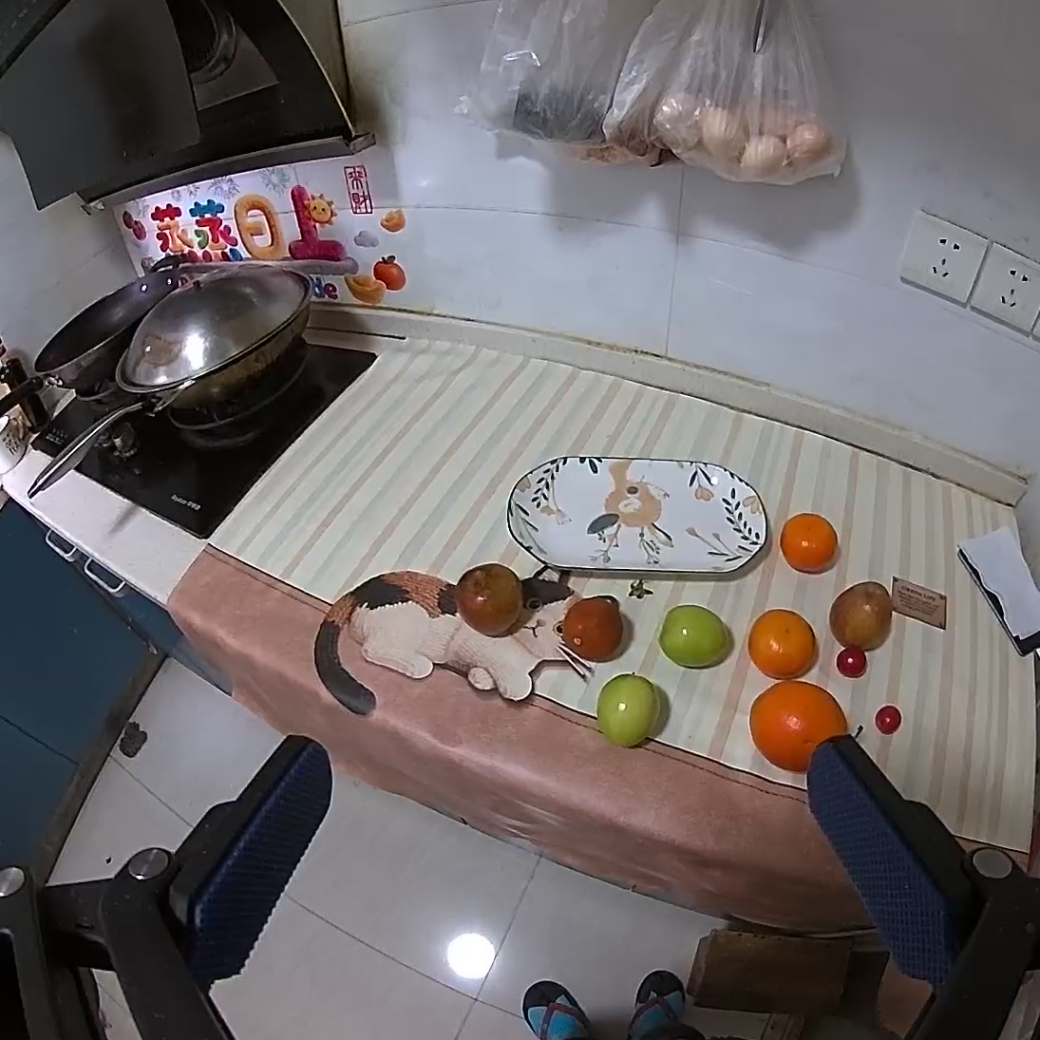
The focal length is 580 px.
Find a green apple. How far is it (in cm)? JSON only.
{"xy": [628, 702], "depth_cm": 46.0}
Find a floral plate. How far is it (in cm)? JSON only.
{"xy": [580, 513], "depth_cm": 62.8}
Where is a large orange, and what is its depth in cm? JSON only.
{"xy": [791, 719], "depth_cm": 43.0}
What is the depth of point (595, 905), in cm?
105.0
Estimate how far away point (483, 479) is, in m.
0.672
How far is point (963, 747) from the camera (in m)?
0.460
